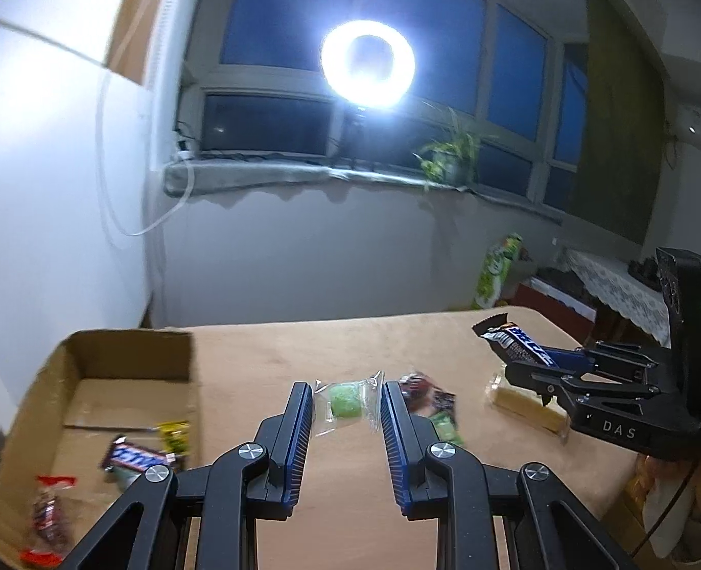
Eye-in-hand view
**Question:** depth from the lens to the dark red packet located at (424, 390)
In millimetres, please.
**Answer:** 320

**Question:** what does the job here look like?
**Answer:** it looks like wrapped snacks are being sorted from the table into a cardboard box.

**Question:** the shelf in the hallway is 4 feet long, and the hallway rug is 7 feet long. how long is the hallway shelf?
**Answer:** 4 feet

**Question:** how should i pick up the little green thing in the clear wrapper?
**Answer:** grip it gently so it doesn't get crushed

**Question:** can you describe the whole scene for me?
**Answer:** a gripper is over a tan table holding a small green item in a clear wrapper, while another gripper on the right holds a snack bar. an open cardboard box with some wrapped snacks sits on the left, and a few more packets are on the table. behind it there's a bright ring light and a potted plant by the windows.

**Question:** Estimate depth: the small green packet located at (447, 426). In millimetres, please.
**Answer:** 293

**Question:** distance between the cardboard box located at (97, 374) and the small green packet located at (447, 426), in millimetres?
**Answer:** 395

